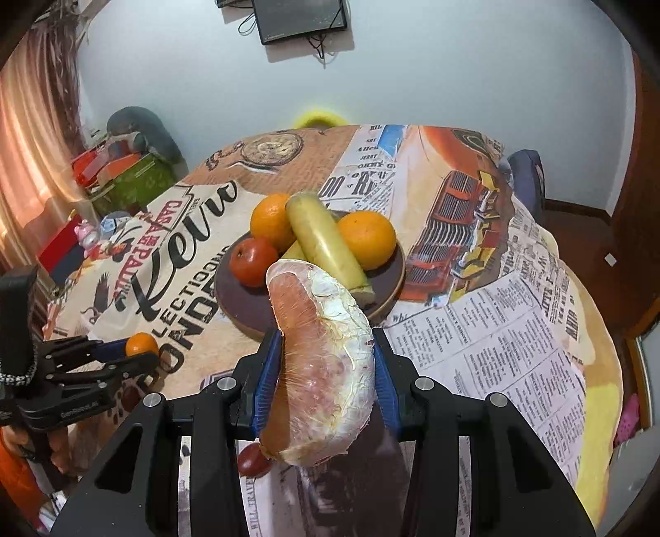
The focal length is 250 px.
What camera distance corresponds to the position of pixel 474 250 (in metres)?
0.236

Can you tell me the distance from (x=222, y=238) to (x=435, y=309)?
0.286m

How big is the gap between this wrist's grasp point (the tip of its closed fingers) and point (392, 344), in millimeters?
86

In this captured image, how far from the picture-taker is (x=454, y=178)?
320mm

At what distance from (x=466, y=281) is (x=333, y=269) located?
0.130 meters

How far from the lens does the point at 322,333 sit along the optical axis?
4.13 inches

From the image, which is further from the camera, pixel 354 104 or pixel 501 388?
pixel 354 104

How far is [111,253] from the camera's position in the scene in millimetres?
320

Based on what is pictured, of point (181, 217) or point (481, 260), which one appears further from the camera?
point (181, 217)

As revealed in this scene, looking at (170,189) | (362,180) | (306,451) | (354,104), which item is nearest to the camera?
(306,451)

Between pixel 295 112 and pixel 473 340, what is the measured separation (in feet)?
4.200

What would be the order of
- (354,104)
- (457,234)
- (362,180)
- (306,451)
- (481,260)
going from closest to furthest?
(306,451) → (481,260) → (457,234) → (362,180) → (354,104)

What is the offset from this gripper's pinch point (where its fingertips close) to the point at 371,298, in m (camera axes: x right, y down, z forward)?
(0.037, -0.017, 0.069)

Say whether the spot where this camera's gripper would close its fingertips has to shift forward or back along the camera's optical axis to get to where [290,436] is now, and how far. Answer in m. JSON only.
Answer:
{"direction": "back", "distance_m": 0.041}

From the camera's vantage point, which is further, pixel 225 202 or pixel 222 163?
pixel 222 163

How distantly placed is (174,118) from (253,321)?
1569 mm

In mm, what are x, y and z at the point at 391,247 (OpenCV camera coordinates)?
(65, -25, 232)

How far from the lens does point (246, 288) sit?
25.2cm

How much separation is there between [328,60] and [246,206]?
1009 mm

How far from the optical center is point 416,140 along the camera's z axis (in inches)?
15.83

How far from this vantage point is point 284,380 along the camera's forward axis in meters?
0.102

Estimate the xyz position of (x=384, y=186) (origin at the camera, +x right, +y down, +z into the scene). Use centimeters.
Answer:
(9.0, -12.6, 35.0)

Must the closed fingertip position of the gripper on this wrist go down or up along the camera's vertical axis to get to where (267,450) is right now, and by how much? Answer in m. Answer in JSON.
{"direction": "down", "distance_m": 0.040}

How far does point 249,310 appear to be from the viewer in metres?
0.225

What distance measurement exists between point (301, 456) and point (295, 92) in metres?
1.336

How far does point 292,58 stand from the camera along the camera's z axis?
876 mm

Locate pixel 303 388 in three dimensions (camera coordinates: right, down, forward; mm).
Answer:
(-8, 46, 96)
